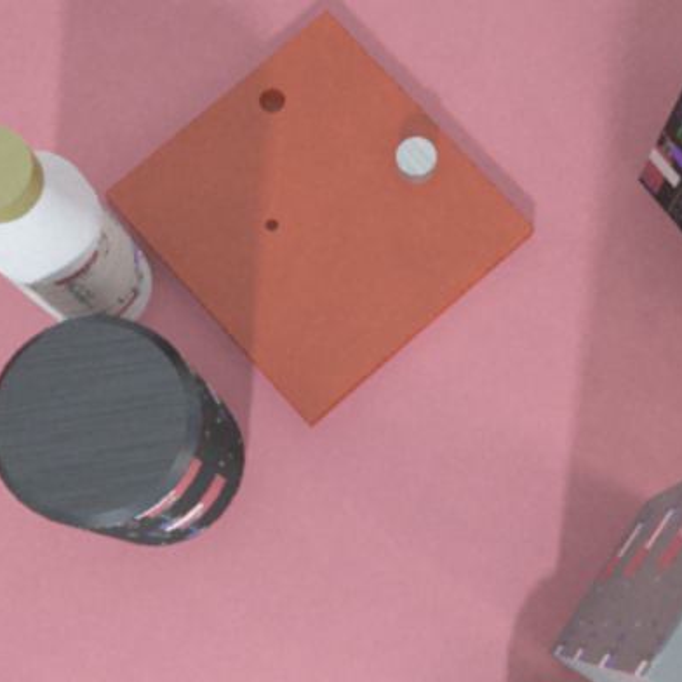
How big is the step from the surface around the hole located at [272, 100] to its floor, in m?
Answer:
Around 0.008 meters
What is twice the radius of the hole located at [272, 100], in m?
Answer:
Around 0.012 meters
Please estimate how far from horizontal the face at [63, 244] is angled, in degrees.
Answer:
Around 69°
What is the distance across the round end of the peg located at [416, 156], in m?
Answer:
Around 0.017 meters
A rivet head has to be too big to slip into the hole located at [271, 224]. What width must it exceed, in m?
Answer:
Around 0.006 meters
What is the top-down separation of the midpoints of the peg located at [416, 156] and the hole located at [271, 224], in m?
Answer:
Around 0.069 meters
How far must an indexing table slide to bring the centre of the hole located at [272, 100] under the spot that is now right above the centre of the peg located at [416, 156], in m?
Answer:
Around 0.071 meters
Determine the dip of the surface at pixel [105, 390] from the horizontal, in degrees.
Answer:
Around 0°
